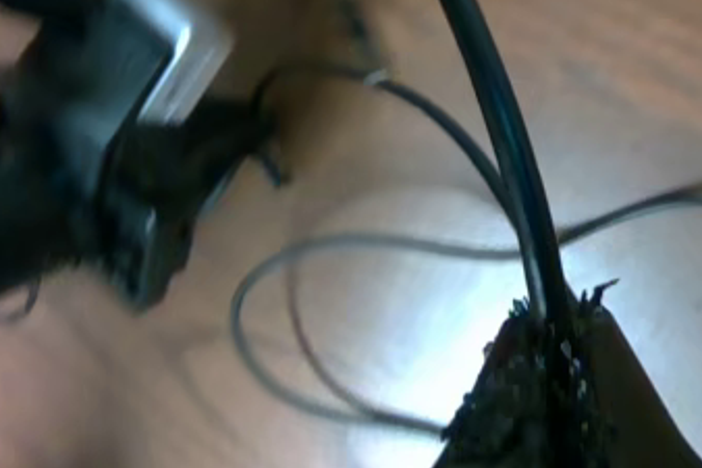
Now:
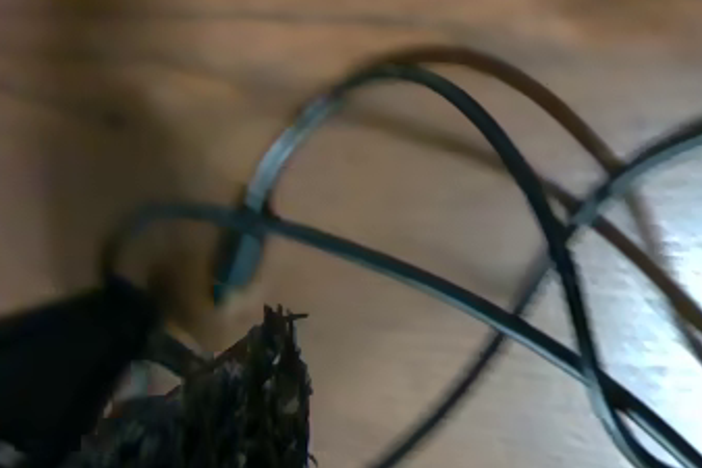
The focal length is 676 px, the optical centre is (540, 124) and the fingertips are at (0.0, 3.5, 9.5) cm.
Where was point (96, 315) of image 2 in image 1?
[241, 116]
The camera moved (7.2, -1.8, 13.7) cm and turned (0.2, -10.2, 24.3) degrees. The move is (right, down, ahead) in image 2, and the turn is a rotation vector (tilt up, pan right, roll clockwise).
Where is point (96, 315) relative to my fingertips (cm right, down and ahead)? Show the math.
Same point in image 1: (241, 116)
Lens distortion: small
Without the rotation = (241, 116) rotated by (-0.2, 10.2, -24.3) degrees = (394, 211)
Disparity in x = 394 - 96 = 298 px
Pixels from centre = 394 - 540 = -146 px
Depth = (focal length * move right - pixels from centre * move ahead) / disparity = (676 * 7.2 - (-146) * 13.7) / 298 = (4867.2 - (-2000.2)) / 298 = 6867.4 / 298 = 23.0 cm
Right of the camera = (x - centre x) * depth / focal length = (96 - 540) * 23.0 / 676 = -15.1 cm
Down from the camera = (y - centre y) * depth / focal length = (315 - 124) * 23.0 / 676 = 6.5 cm
From the fingertips = (right, down, depth) - fingertips = (-15.1, 6.5, 23.0) - (0.0, 3.5, 9.5) = (-15.1, 3.0, 13.5) cm
If I closed now, would that point be between the fingertips? no
